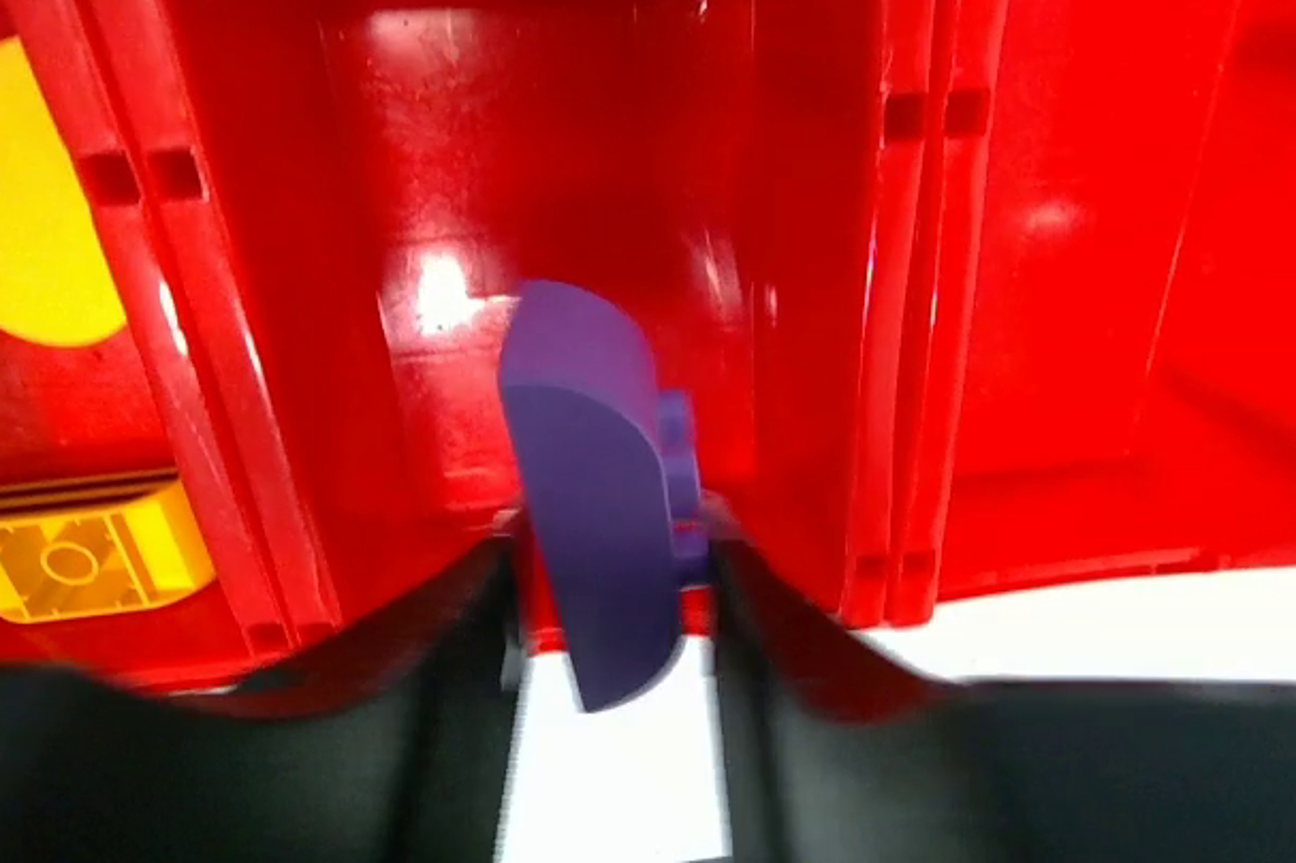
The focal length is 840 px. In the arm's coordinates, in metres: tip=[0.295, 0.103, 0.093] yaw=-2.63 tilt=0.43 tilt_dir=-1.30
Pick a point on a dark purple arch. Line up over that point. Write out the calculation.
Dark purple arch: at (592, 494)
Spot straight below the gripper: (619, 523)
Offset right in the picture ≈ -0.005 m
Offset up in the picture ≈ 0.020 m
Picture right, in the arm's axes = (cos(yaw), sin(yaw)) = (cos(-2.63), sin(-2.63)) = (-0.872, -0.490)
Picture up, in the arm's axes = (-sin(yaw), cos(yaw)) = (0.490, -0.872)
Move = offset right · picture right + offset up · picture up = -0.005 · (-0.872, -0.490) + 0.020 · (0.490, -0.872) = (0.014, -0.015) m
New position = tip + move = (0.295, 0.103) + (0.014, -0.015) = (0.309, 0.088) m
Length of the move = √(0.014² + (-0.015)²) = 0.021 m
Lined up to begin with (within 0.02 m)? 0.021 ≥ 0.02, so no
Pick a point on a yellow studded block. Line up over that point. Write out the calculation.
Yellow studded block: at (75, 558)
Spot straight below the gripper: (619, 523)
Offset right in the picture ≈ -0.137 m
Offset up in the picture ≈ -0.044 m
Picture right, in the arm's axes = (cos(yaw), sin(yaw)) = (cos(-2.63), sin(-2.63)) = (-0.872, -0.490)
Picture up, in the arm's axes = (-sin(yaw), cos(yaw)) = (0.490, -0.872)
Move = offset right · picture right + offset up · picture up = -0.137 · (-0.872, -0.490) + (-0.044) · (0.490, -0.872) = (0.098, 0.105) m
New position = tip + move = (0.295, 0.103) + (0.098, 0.105) = (0.393, 0.208) m
Length of the move = √(0.098² + 0.105²) = 0.144 m
Lined up to begin with (within 0.02 m)? 0.144 ≥ 0.02, so no
